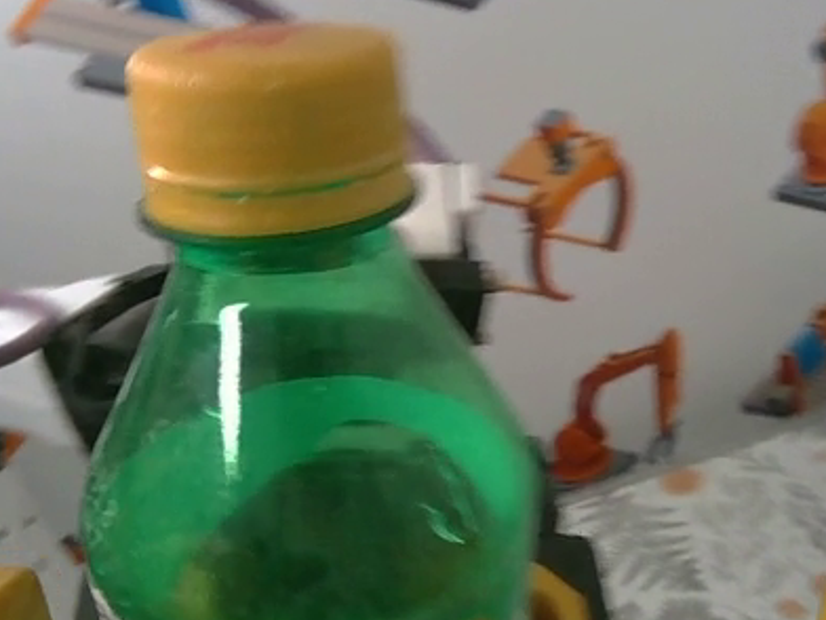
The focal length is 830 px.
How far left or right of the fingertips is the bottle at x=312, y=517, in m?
Left: 0.013 metres

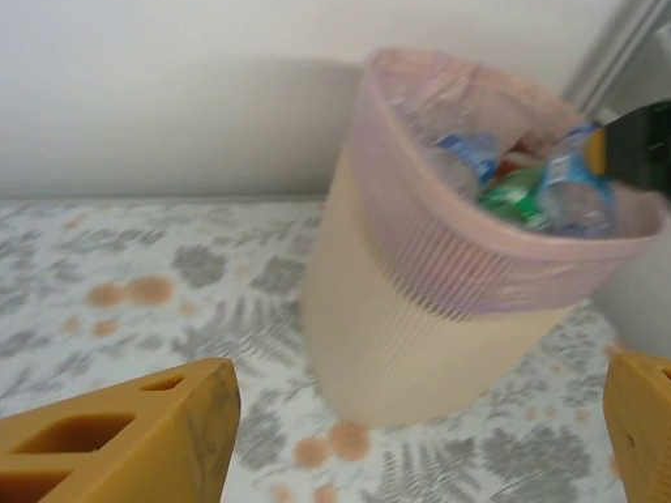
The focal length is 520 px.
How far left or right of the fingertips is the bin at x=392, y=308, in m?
Left: 0.019 metres

